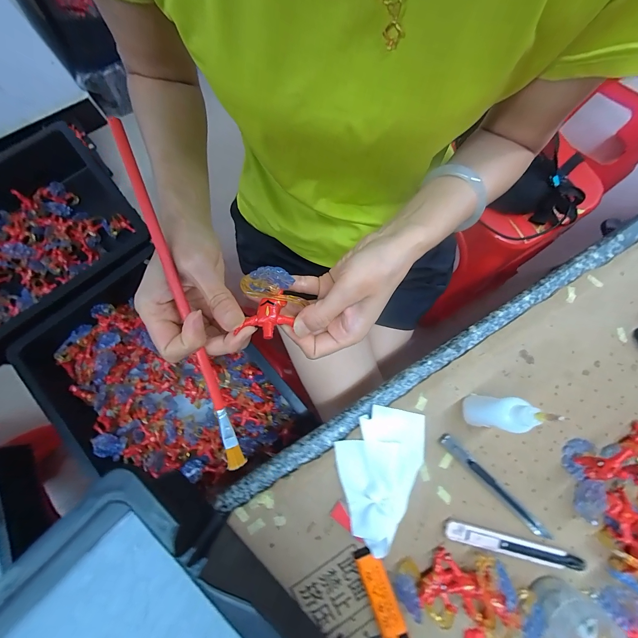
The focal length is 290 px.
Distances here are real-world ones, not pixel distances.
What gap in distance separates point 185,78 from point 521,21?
317 millimetres

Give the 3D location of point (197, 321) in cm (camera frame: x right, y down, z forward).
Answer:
(-8.4, 0.2, 20.1)

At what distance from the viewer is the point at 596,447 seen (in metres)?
0.299

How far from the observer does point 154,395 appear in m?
0.532

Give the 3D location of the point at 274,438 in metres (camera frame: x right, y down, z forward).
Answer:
(-0.070, 0.189, 0.460)

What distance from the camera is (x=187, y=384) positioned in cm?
52.9

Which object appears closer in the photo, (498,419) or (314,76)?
(314,76)

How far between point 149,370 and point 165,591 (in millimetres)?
371

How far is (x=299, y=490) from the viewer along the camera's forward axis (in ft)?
0.926

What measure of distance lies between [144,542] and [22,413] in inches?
53.11

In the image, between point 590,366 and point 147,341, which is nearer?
point 590,366

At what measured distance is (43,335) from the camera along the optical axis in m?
0.474

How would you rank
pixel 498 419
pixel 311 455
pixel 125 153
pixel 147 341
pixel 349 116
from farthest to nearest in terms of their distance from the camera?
pixel 147 341 → pixel 311 455 → pixel 498 419 → pixel 349 116 → pixel 125 153

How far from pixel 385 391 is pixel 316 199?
22.9 centimetres

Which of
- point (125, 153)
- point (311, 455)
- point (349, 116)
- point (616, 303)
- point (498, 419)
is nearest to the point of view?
point (125, 153)

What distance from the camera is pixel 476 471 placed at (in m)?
0.286

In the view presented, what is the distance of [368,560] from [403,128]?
36.7 centimetres

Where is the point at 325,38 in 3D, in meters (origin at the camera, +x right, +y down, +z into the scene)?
(0.004, -0.175, 0.182)

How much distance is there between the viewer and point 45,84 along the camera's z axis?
112.2 cm

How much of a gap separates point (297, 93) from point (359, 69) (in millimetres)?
46

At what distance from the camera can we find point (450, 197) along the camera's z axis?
0.842 feet

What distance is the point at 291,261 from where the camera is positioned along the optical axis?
1.400ft

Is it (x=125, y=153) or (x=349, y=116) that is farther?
(x=349, y=116)
